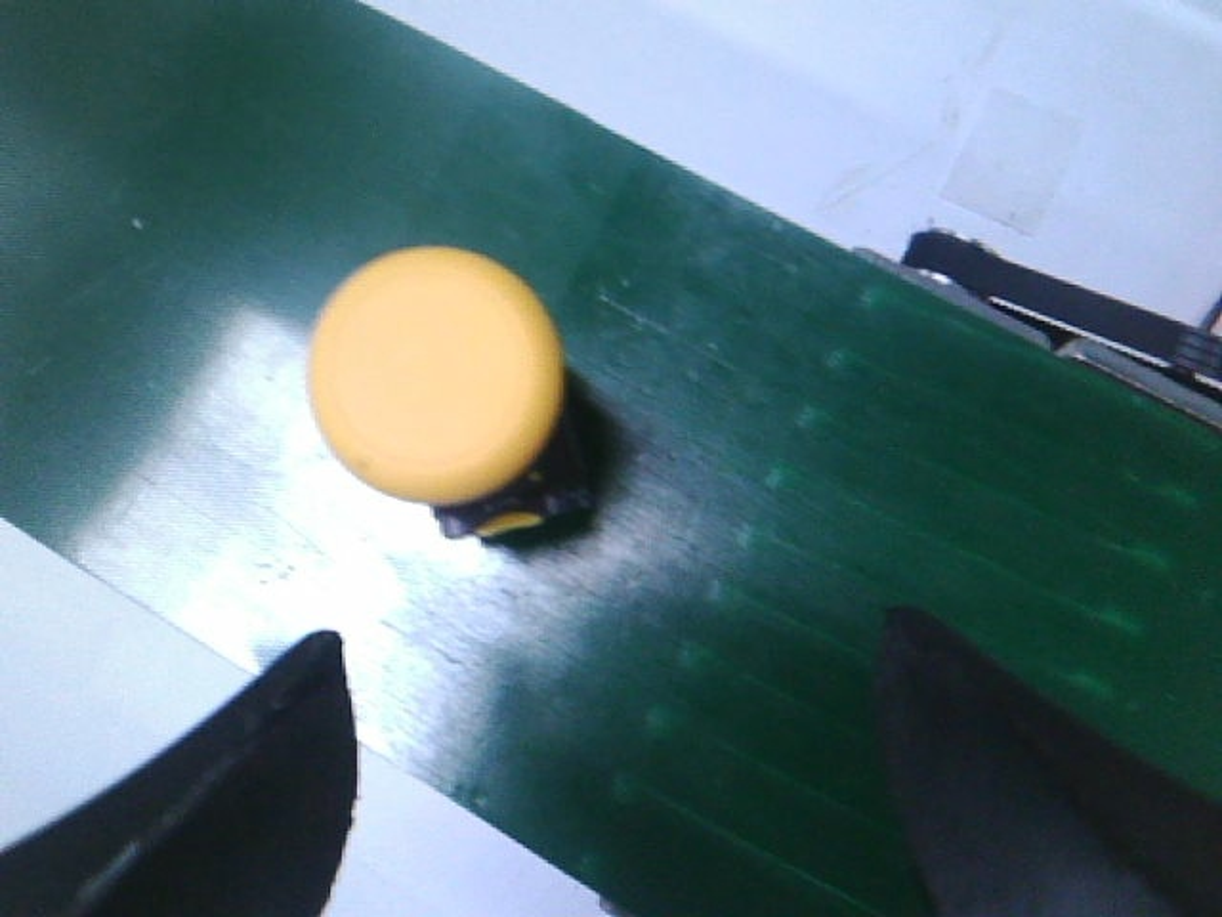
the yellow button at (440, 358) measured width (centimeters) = 3.7
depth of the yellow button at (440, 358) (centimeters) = 13.8
